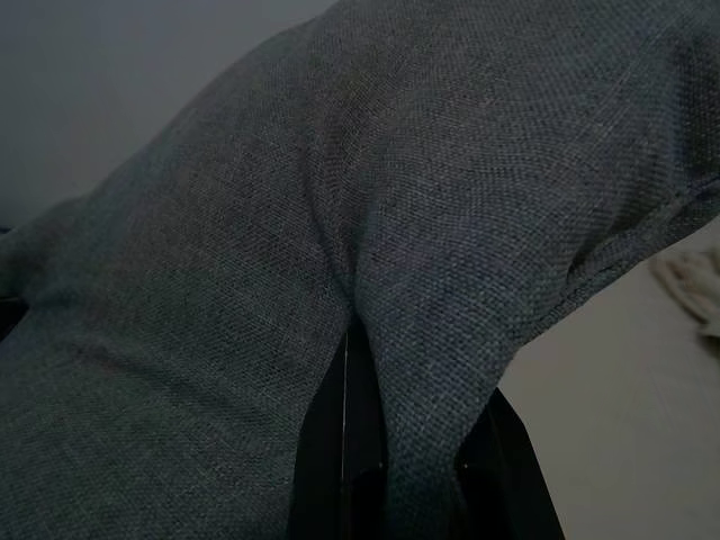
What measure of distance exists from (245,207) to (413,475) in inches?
3.24

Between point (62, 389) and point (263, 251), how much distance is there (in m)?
0.066

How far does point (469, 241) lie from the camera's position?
0.238 ft

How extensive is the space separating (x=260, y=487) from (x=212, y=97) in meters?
0.115

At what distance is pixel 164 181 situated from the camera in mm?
135

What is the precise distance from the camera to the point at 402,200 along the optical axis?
87mm

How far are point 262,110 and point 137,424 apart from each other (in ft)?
0.291

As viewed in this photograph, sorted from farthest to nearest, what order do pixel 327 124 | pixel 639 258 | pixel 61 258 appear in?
pixel 61 258 → pixel 327 124 → pixel 639 258

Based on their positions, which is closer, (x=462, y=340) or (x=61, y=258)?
(x=462, y=340)

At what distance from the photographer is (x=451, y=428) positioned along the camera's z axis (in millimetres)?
64

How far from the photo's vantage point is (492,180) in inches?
3.08

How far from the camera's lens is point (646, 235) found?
85 millimetres

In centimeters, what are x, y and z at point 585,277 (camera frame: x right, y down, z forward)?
(4.0, 0.3, 8.0)

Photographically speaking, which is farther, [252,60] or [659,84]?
[252,60]

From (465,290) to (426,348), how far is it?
0.034 feet

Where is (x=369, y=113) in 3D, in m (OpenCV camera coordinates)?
(0.002, -0.036, 0.110)

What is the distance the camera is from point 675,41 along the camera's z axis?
8.4 cm

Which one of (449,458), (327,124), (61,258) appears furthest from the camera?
(61,258)

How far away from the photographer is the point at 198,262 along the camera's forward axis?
0.121 metres

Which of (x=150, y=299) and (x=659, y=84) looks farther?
(x=150, y=299)

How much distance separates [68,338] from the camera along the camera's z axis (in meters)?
0.134

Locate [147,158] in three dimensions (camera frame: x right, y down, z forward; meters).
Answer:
(-0.071, -0.035, 0.152)
